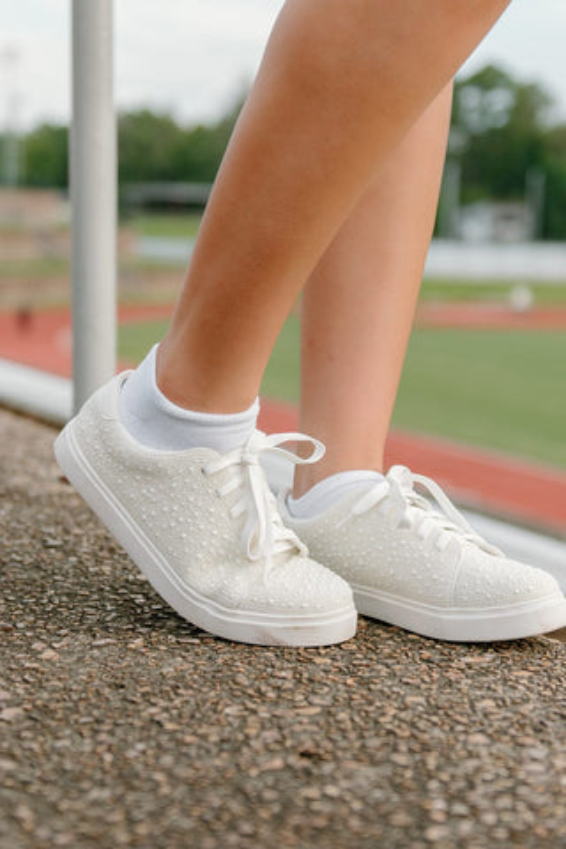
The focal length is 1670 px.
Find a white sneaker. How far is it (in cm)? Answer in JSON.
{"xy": [204, 529], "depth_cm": 119.6}
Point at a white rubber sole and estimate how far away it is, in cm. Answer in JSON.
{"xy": [183, 591], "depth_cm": 119.8}
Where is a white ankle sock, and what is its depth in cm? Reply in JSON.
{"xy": [177, 420], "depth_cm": 119.2}
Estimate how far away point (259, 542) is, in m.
1.186
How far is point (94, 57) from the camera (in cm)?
163.7
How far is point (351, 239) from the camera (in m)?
1.266
